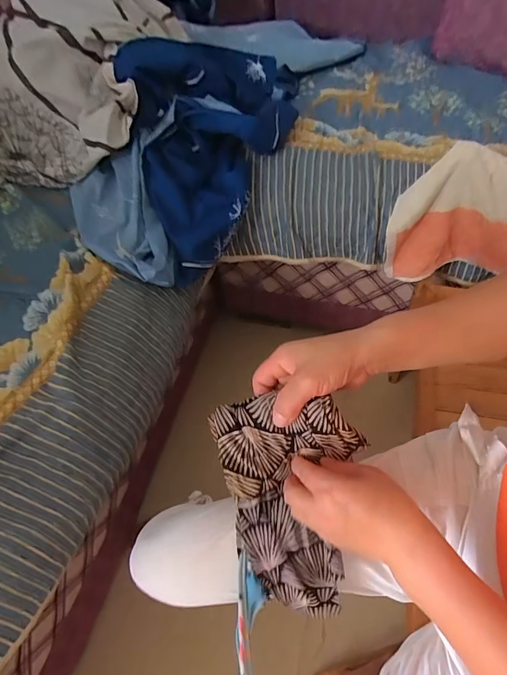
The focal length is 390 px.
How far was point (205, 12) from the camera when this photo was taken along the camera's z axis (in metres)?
1.103

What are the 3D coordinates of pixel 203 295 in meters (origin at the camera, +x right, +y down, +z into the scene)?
(-0.106, -0.073, 1.018)

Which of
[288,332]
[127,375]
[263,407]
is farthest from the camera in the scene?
[288,332]

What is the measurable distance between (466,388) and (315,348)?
14.49 inches

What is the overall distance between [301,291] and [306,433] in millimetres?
636

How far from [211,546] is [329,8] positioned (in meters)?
1.392

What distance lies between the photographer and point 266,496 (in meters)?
0.353

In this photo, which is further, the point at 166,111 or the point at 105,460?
the point at 166,111

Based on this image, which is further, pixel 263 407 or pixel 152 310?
pixel 152 310

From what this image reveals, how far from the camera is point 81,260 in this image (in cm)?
70.5

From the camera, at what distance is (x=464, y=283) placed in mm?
728

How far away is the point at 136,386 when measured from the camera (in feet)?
2.037

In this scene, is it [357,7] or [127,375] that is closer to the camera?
[127,375]

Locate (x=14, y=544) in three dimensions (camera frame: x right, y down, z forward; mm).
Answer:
(-272, 248, 449)

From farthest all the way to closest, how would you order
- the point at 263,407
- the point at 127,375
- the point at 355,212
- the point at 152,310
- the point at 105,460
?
1. the point at 355,212
2. the point at 152,310
3. the point at 127,375
4. the point at 105,460
5. the point at 263,407

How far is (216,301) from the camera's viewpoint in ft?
3.409

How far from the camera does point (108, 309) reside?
65.3 centimetres

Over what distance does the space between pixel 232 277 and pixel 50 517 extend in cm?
63.9

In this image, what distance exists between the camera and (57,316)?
0.618 m

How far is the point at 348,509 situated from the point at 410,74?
43.70 inches

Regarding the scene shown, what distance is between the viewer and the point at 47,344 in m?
0.598

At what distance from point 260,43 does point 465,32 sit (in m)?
0.498

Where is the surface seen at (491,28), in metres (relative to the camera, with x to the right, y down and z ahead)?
(0.560, -0.670, 1.014)
